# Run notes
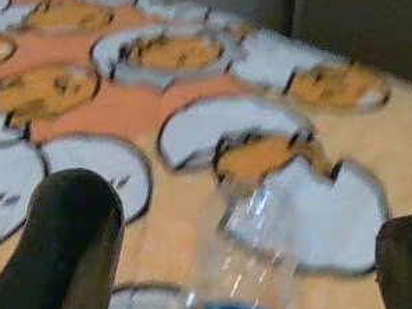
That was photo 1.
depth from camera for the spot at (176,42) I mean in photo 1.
Around 27.8 inches.
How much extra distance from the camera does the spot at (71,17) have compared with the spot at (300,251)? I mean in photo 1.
Around 17.3 inches.
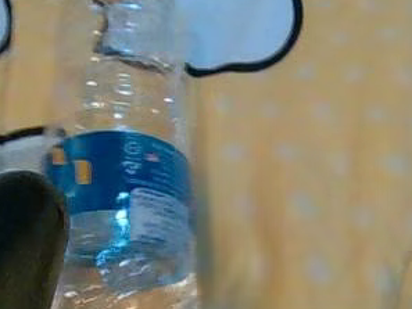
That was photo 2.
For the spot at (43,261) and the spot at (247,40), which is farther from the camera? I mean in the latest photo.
The spot at (247,40).
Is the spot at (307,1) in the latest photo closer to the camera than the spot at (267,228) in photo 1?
Yes.
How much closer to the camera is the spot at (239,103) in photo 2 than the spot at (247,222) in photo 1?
4.3 inches.
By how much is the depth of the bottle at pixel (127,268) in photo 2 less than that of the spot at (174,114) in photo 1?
13.2 inches.
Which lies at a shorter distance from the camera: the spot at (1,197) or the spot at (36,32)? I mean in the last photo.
The spot at (1,197).
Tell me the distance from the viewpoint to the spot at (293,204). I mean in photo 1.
Around 15.8 inches.
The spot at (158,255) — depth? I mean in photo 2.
Around 7.7 inches.
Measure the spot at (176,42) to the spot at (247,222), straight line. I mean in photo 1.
Around 14.8 inches.
